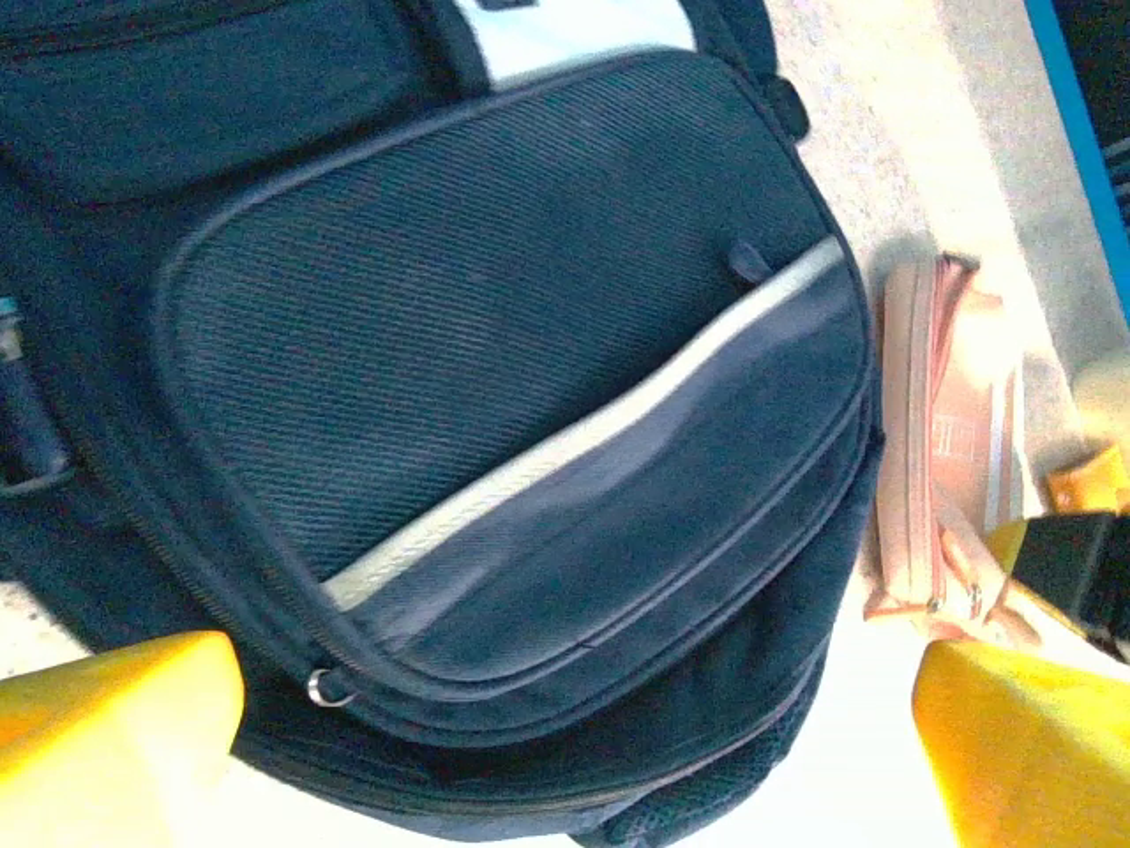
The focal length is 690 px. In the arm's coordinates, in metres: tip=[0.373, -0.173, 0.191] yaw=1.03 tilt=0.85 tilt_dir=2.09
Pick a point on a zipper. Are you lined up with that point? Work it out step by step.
Zipper: pixel (108, 36)
Where the gripper would land, going straight down: (390, 634)
Offset right in the picture: about -0.083 m
Offset up in the picture: about 0.151 m
Picture right, in the arm's axes = (cos(yaw), sin(yaw)) = (cos(1.03), sin(1.03)) = (0.515, 0.857)
Picture up, in the arm's axes = (-sin(yaw), cos(yaw)) = (-0.857, 0.515)
Move = offset right * picture right + offset up * picture up = -0.083 * (0.515, 0.857) + 0.151 * (-0.857, 0.515) = (-0.172, 0.007) m
Target = tip + move = (0.373, -0.173) + (-0.172, 0.007) = (0.201, -0.166) m
Length of the move = sqrt((-0.172)^2 + 0.007^2) = 0.172 m
Lined up (within 0.02 m)? 0.172 >= 0.02, so no
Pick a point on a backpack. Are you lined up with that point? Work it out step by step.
Backpack: pixel (436, 363)
Where the gripper would land, going straight down: (390, 634)
Offset right in the picture: about 0.006 m
Offset up in the picture: about 0.073 m
Picture right, in the arm's axes = (cos(yaw), sin(yaw)) = (cos(1.03), sin(1.03)) = (0.515, 0.857)
Picture up, in the arm's axes = (-sin(yaw), cos(yaw)) = (-0.857, 0.515)
Move = offset right * picture right + offset up * picture up = 0.006 * (0.515, 0.857) + 0.073 * (-0.857, 0.515) = (-0.059, 0.043) m
Target = tip + move = (0.373, -0.173) + (-0.059, 0.043) = (0.314, -0.130) m
Length of the move = sqrt((-0.059)^2 + 0.043^2) = 0.073 m
Lined up (within 0.02 m)? 0.073 >= 0.02, so no
